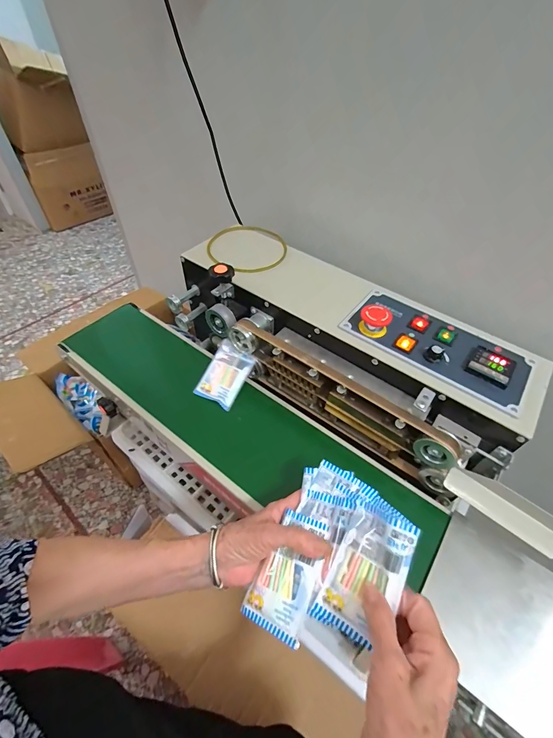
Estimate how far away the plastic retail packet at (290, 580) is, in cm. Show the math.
Endpoints: (306, 515), (268, 632)
Actual size ≈ 11.9 cm
Size in pixels = √((306 − 268)² + (632 − 515)²) = 123 px
Focal length ≈ 340 px
Distance = focal length × actual size ÷ size in pixels = 340 × 11.9 ÷ 123 = 32.9 cm
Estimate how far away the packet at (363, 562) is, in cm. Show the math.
Endpoints: (398, 513), (347, 638)
Actual size ≈ 11.7 cm
Size in pixels = √((398 − 347)² + (638 − 513)²) = 135 px
Distance = focal length × actual size ÷ size in pixels = 340 × 11.7 ÷ 135 = 29.5 cm
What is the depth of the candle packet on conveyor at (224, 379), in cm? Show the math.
Endpoints: (228, 338), (195, 395)
Actual size ≈ 10.0 cm
Size in pixels = √((228 − 195)² + (395 − 338)²) = 66 px
Distance = focal length × actual size ÷ size in pixels = 340 × 10.0 ÷ 66 = 51.5 cm
